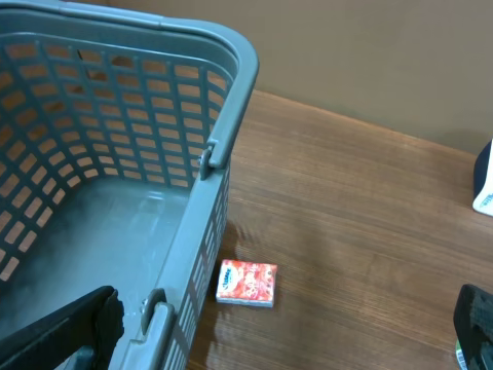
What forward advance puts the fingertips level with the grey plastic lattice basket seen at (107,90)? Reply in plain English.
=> Still 32.4 centimeters.
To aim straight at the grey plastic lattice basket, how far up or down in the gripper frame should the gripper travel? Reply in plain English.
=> 0.2 centimeters up relative to the gripper axis.
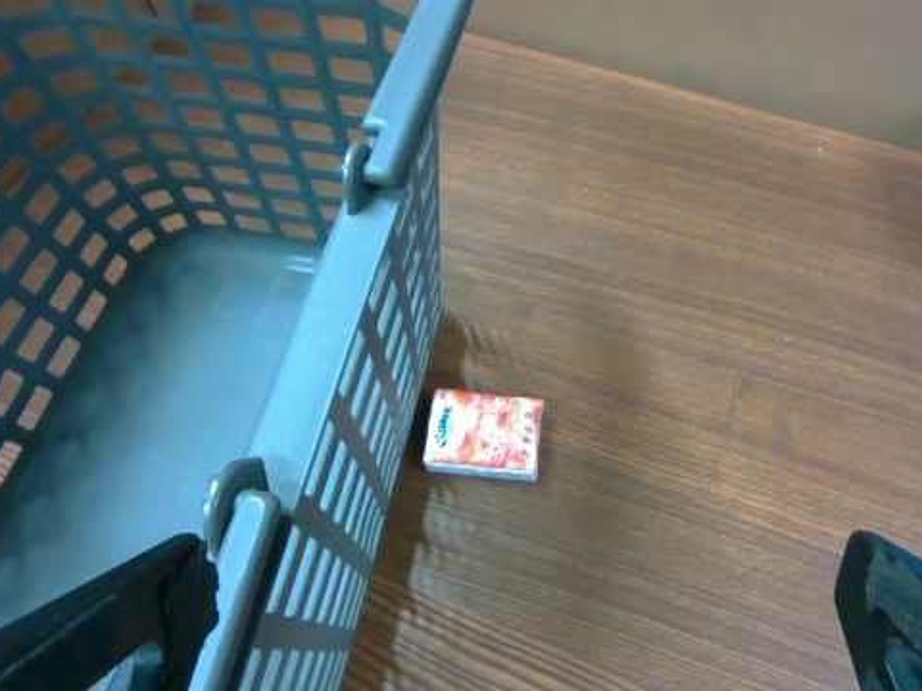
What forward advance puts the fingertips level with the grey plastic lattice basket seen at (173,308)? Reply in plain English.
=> Still 33.8 centimeters.
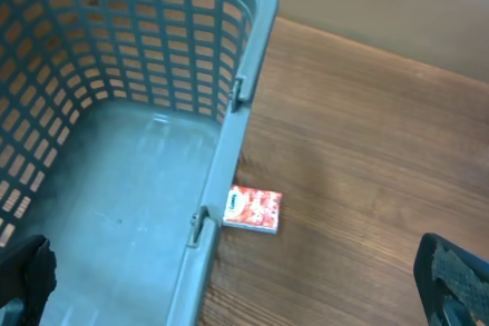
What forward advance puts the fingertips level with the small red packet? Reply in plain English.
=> Still 31.4 centimeters.
